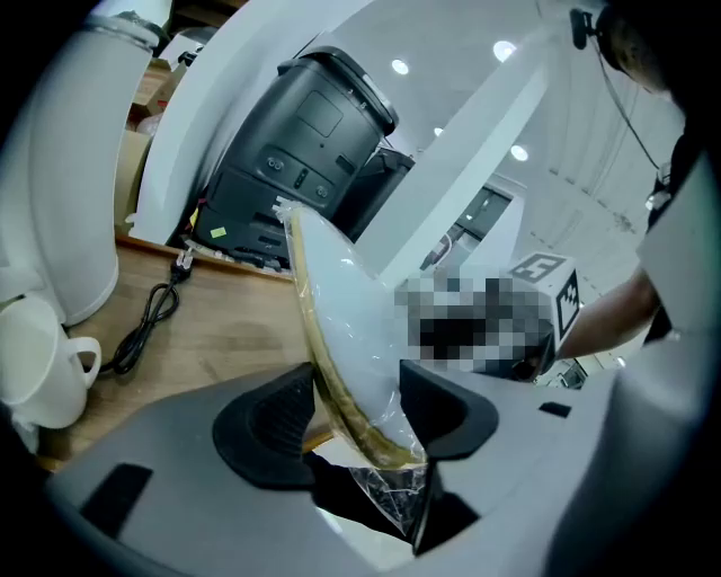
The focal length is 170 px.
camera depth of the black machine near [302, 141] (centimetres): 50
depth of the spot at [416, 221] (centimetres): 63
lens-to-spot at [283, 319] distance (centimetres): 27
distance from camera to the spot at [364, 149] (centimetres): 66
